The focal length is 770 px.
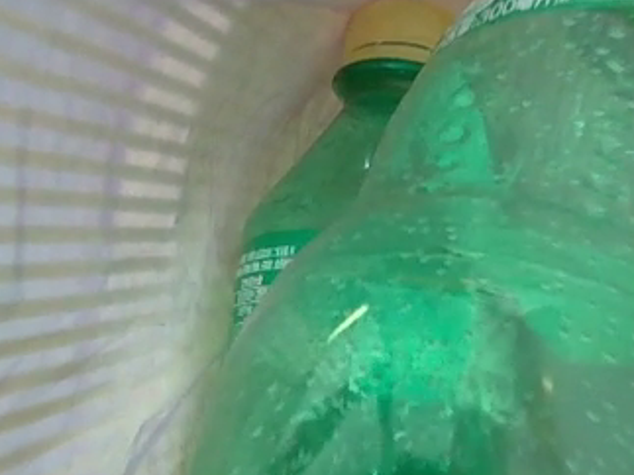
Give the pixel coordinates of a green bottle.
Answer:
(538, 344)

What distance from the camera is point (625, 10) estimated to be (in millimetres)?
113

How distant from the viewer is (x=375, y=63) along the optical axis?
0.175 metres

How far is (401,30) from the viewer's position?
175mm

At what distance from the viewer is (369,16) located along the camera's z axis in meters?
0.180
